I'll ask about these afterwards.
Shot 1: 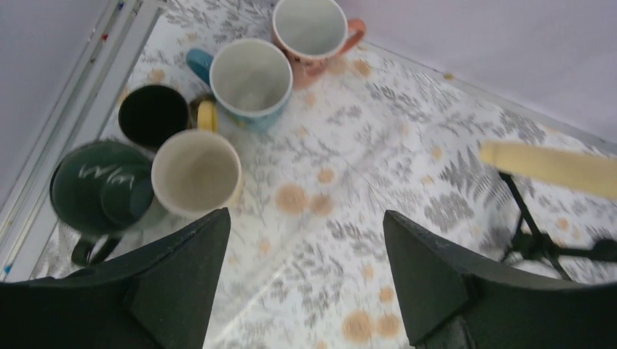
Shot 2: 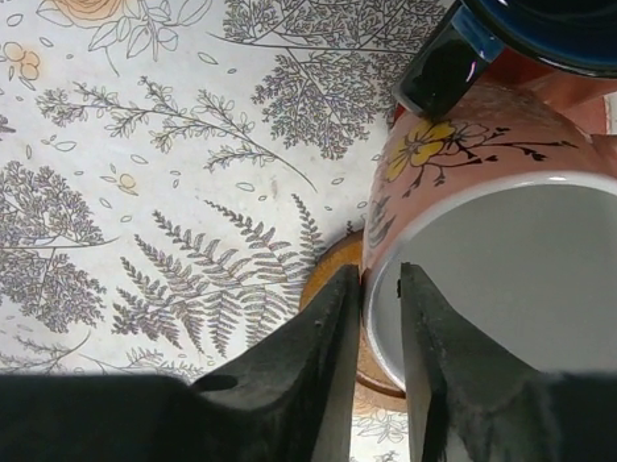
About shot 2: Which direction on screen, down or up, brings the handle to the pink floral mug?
Down

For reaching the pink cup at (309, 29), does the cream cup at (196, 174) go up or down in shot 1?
Up

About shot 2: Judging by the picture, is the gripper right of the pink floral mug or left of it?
Left

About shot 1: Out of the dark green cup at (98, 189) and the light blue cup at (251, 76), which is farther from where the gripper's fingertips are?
The dark green cup

